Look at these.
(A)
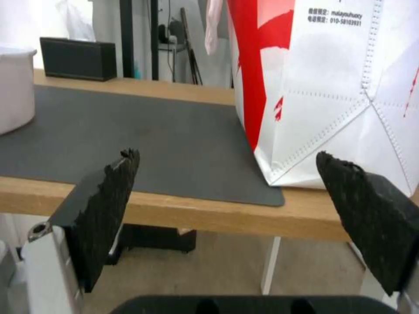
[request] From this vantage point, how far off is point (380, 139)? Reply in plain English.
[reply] Point (380, 139) is at a depth of 26.0 cm.
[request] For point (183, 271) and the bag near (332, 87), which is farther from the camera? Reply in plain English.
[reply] Of point (183, 271) and the bag near (332, 87), the one farther from the camera is point (183, 271).
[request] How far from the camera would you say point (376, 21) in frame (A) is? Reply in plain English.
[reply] Seen from the camera, point (376, 21) in frame (A) lies at a depth of 22.7 cm.
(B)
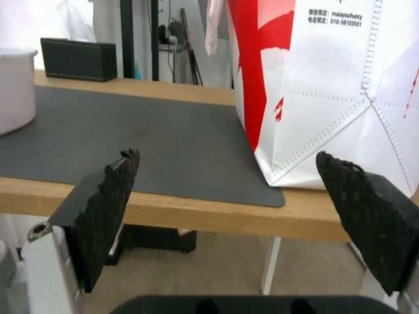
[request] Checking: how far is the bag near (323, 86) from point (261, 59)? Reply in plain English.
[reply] Going straight from the bag near (323, 86) to point (261, 59) covers 7.7 cm.
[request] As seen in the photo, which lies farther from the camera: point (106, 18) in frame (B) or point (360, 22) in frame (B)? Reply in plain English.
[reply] Measured from the camera, the farther of point (106, 18) in frame (B) and point (360, 22) in frame (B) is point (106, 18) in frame (B).
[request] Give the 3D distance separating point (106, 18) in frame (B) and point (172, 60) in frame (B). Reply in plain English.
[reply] The distance from point (106, 18) in frame (B) to point (172, 60) in frame (B) is 106.6 cm.
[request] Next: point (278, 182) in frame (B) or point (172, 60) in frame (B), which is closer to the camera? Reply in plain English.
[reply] The nearer to the camera, of point (278, 182) in frame (B) and point (172, 60) in frame (B), is point (278, 182) in frame (B).
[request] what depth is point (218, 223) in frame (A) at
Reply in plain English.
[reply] Point (218, 223) in frame (A) has a depth from the camera of 25.7 cm.
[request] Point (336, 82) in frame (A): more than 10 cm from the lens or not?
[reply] yes
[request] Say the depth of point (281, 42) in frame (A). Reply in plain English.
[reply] The range from the camera to point (281, 42) in frame (A) is 24.4 cm.
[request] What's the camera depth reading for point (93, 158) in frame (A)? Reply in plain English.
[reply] The range from the camera to point (93, 158) in frame (A) is 32.6 cm.
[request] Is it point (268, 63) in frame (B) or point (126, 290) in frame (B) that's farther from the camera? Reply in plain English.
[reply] From the camera's viewpoint, the farther of point (268, 63) in frame (B) and point (126, 290) in frame (B) is point (126, 290) in frame (B).
